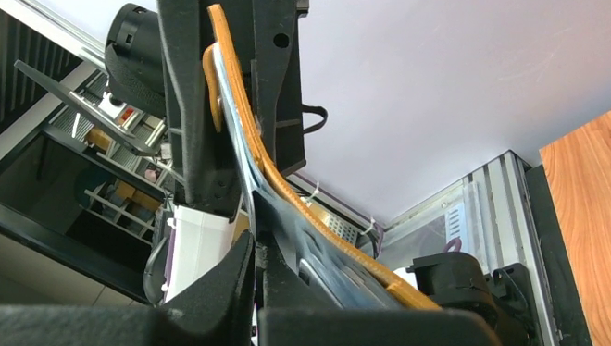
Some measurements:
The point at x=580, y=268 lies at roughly 457 mm from the camera.
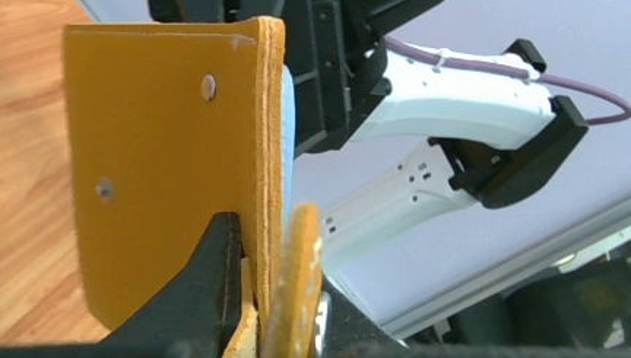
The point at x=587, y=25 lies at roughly 795 mm from the camera.
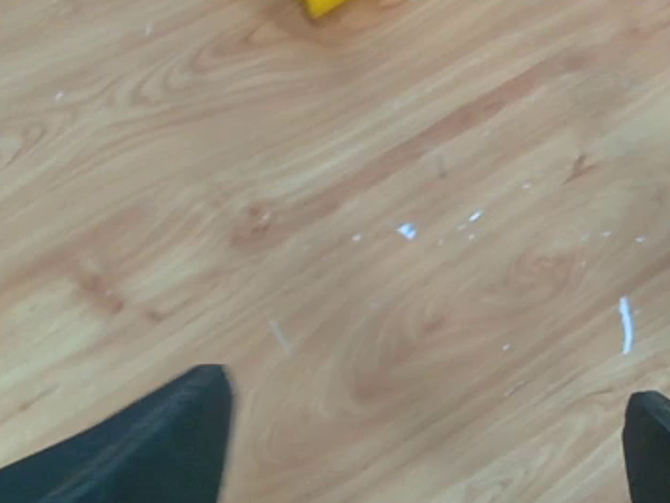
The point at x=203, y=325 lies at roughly 433 mm from the camera.
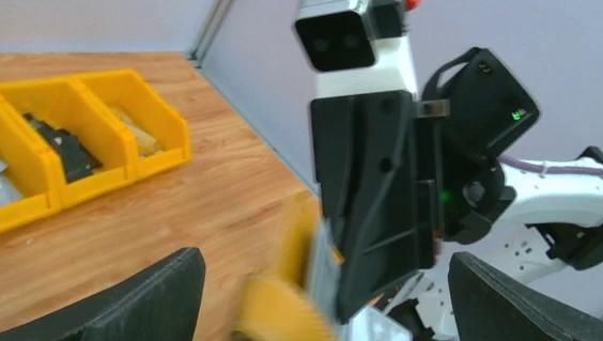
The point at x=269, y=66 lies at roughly 1065 mm from the camera.
